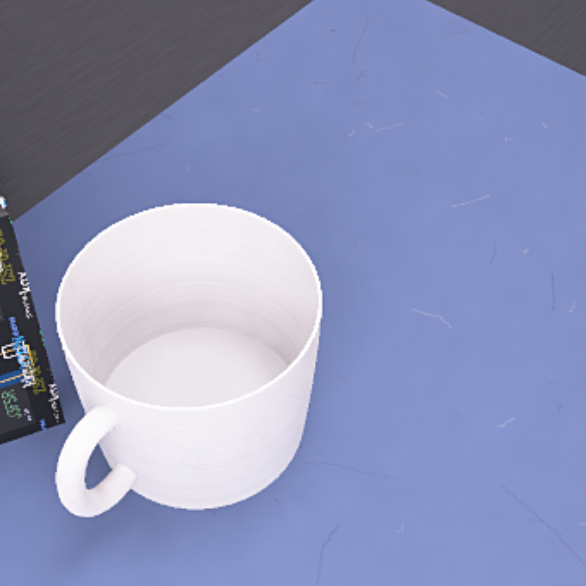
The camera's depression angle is 51 deg.
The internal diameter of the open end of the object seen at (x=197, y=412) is 95 mm.
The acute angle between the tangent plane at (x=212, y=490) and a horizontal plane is 84 deg.
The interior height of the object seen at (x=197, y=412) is 73 mm.
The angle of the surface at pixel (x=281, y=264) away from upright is 3 deg.
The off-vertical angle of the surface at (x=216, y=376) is 90 deg.
